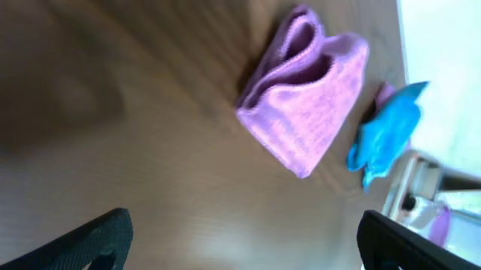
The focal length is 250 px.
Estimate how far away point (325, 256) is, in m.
0.50
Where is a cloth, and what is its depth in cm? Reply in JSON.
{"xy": [296, 101], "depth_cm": 19.5}
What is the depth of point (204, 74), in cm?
16.8
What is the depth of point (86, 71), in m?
0.12
